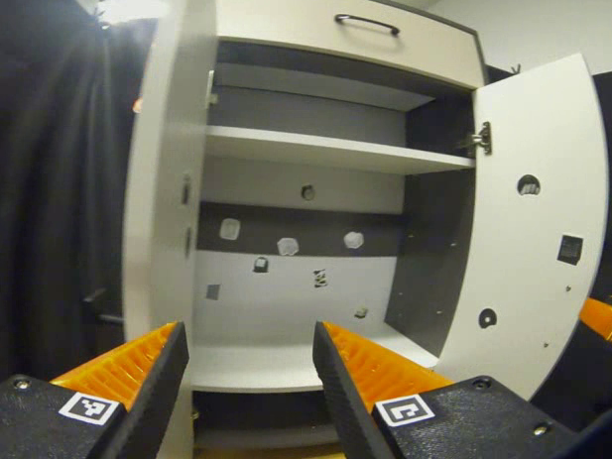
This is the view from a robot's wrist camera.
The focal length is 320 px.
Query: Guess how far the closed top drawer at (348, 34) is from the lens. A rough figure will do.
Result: 16 inches.
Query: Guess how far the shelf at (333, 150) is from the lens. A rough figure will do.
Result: 18 inches.
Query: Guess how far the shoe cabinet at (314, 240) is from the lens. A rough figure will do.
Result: 28 inches.
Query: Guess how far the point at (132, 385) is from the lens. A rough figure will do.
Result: 3 inches.
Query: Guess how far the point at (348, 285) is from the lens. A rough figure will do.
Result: 30 inches.
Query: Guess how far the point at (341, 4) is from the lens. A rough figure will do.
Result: 15 inches.
